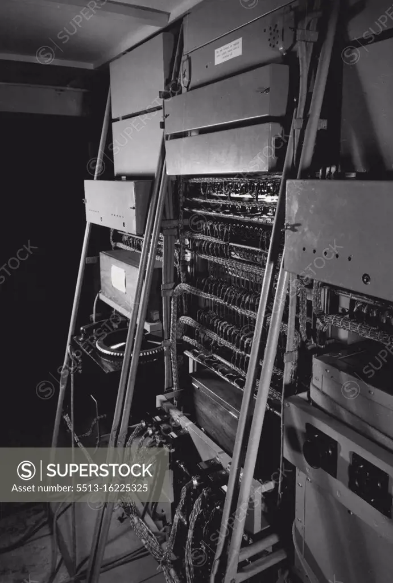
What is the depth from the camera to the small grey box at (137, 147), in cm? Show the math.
Edges: (137, 115), (137, 175)
Actual span across the view ~ 32.0 cm
Span in the image = 175 - 115 = 60 px
Focal length ~ 450 px
Distance from the camera = focal length * actual span / span in the image = 450 * 32.0 / 60 = 240.0 cm
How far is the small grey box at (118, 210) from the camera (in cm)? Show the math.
Edges: (84, 206), (148, 206)
Actual span across the view ~ 33.0 cm
Span in the image = 148 - 84 = 64 px
Distance from the camera = focal length * actual span / span in the image = 450 * 33.0 / 64 = 232.0 cm
